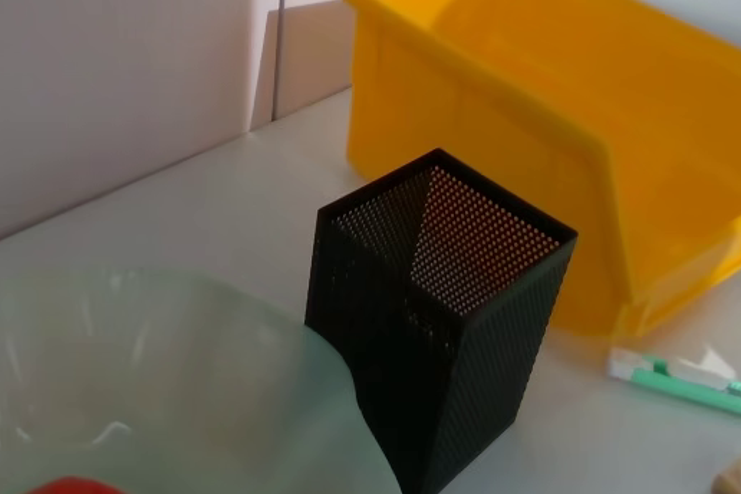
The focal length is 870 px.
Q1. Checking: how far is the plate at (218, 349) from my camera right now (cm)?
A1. The plate at (218, 349) sits about 35.2 centimetres away.

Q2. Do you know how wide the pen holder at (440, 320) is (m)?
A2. roughly 0.096 metres

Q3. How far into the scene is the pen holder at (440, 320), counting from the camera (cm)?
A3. Close to 29.4 centimetres.

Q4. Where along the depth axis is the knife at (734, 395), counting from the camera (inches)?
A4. Somewhere near 16.1 inches.

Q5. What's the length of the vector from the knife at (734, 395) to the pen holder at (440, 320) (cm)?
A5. It's about 19.1 centimetres.

